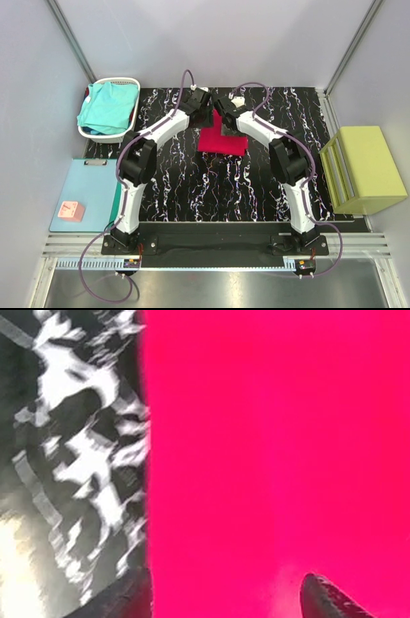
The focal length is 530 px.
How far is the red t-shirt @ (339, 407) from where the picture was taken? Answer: 199 mm
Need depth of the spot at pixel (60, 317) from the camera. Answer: 208 mm
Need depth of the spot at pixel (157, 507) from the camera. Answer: 202 mm
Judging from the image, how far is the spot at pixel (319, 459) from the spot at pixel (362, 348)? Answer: 45 mm
